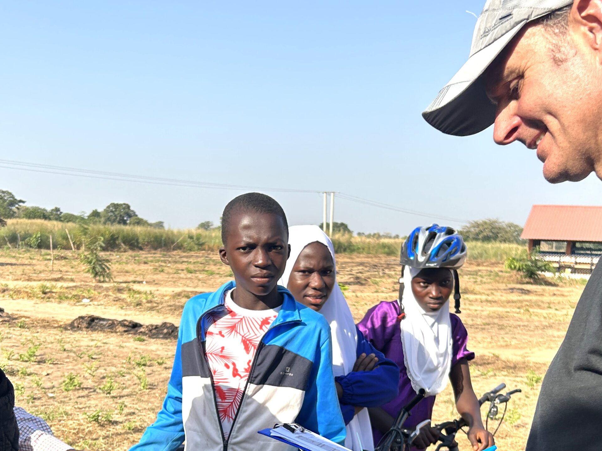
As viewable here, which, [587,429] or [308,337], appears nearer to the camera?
[587,429]

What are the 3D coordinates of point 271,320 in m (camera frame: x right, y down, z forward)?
(-0.14, 0.43, 2.78)

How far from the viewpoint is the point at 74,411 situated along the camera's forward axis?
6.71 m

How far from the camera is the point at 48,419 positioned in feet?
20.7

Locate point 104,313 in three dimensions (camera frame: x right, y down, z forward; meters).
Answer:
(-4.45, 1.99, 13.69)

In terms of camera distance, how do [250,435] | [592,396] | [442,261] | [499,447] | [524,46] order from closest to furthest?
[592,396], [524,46], [250,435], [442,261], [499,447]

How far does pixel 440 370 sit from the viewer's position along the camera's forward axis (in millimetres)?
3851

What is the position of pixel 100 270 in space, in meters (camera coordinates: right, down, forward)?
(-6.41, 1.45, 19.29)

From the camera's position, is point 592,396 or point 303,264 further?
point 303,264

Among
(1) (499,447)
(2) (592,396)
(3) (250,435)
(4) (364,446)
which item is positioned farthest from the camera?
(1) (499,447)

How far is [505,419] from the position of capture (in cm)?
717

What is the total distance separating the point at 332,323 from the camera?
3.38 m

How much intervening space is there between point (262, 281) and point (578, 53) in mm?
1821

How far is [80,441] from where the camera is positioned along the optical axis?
5.91 metres

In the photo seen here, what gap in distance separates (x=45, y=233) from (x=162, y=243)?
6702 millimetres

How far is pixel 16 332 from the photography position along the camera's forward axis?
1082 cm

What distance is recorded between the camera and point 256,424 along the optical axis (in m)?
2.55

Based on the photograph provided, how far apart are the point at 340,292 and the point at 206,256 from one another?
3038cm

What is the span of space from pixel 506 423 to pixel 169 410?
17.8 ft

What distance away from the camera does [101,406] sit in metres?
7.01

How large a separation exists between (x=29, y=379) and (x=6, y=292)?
8.84 m

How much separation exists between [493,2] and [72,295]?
1582 centimetres

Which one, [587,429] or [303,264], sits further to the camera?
[303,264]
